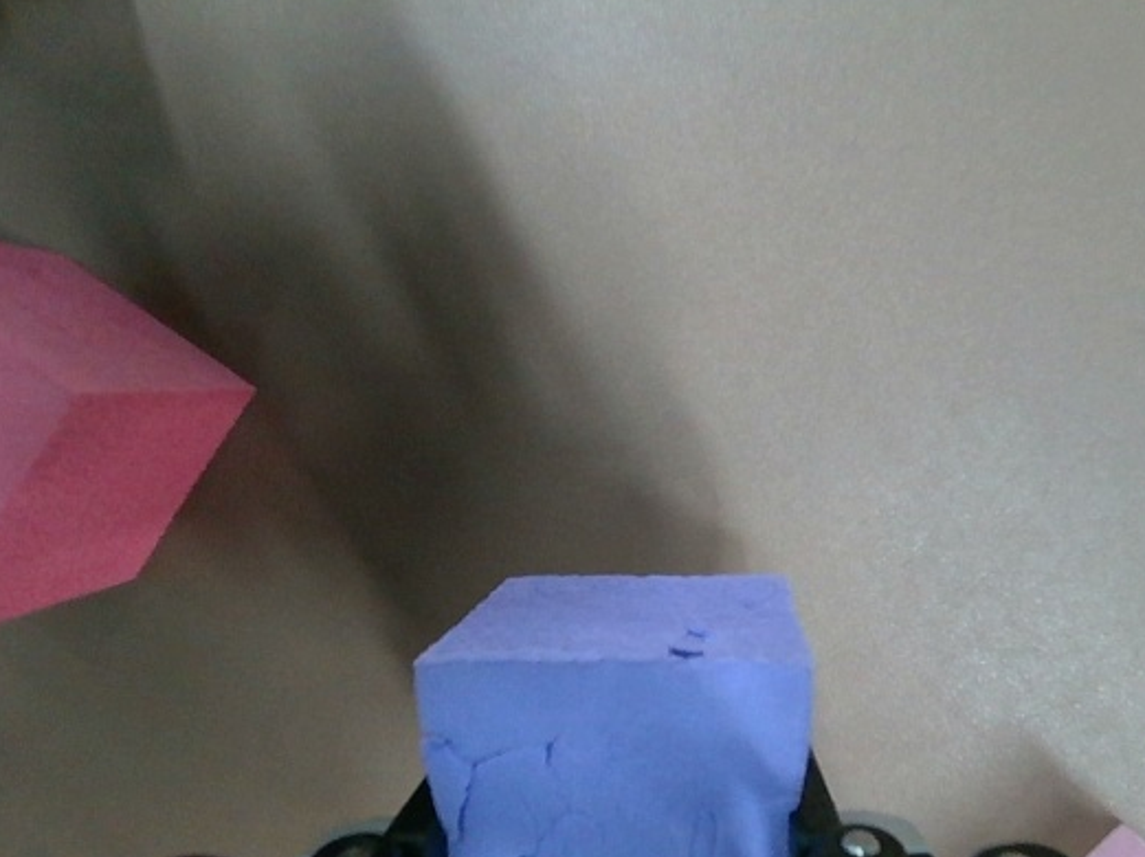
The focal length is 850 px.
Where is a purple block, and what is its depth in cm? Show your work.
Location: (616, 719)
Opposite edges: (429, 776), (803, 776)
Span in pixels = 803 - 429 = 374 px
Actual span ≈ 5.4 cm
Depth = focal length · actual span / span in pixels = 850 · 5.4 / 374 = 12.3 cm
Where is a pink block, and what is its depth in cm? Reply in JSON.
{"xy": [106, 416], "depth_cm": 16.3}
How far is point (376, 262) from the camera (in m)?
0.21
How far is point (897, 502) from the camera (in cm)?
20.5
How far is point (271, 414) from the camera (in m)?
0.21
